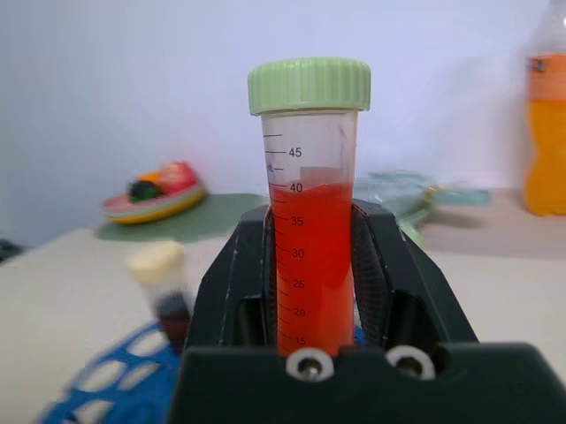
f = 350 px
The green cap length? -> About 30 mm
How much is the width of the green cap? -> About 11 mm
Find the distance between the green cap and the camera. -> About 77 mm
